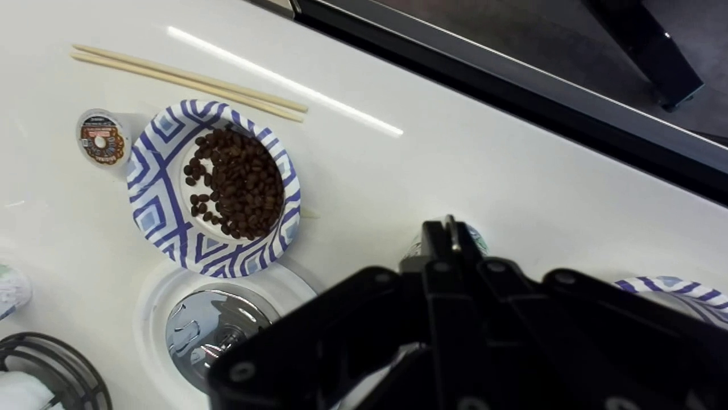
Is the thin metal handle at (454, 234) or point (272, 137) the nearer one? The thin metal handle at (454, 234)
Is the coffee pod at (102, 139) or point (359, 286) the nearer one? Point (359, 286)
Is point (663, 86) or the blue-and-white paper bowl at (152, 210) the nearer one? The blue-and-white paper bowl at (152, 210)
